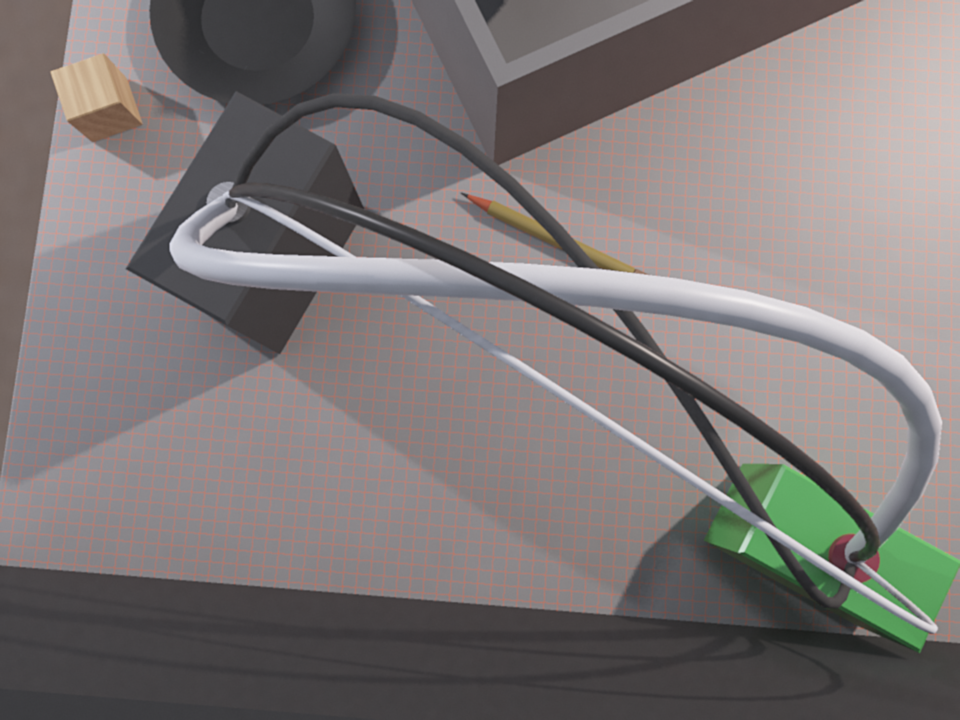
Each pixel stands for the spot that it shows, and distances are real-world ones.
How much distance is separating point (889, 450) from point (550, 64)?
33.1 centimetres

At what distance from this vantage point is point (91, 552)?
1.704 feet

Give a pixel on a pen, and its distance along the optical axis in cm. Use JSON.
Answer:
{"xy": [542, 235], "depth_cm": 53.7}

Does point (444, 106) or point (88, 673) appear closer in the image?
point (88, 673)

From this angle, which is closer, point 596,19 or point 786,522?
point 786,522

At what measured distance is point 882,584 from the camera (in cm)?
41.9

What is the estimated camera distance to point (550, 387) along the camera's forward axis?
0.916 feet

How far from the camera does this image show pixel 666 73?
1.737ft

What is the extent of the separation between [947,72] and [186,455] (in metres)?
0.580

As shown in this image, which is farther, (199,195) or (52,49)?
(52,49)

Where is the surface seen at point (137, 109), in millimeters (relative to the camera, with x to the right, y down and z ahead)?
(-235, -172, 555)

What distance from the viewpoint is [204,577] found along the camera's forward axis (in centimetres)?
51.8

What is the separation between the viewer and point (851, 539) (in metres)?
0.440

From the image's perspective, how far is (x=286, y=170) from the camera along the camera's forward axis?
429 millimetres

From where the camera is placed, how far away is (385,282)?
277 millimetres

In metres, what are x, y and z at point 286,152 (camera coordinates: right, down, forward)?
(-0.103, -0.110, 0.430)

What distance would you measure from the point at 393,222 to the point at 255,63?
365 mm

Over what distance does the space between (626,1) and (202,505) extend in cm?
44.7
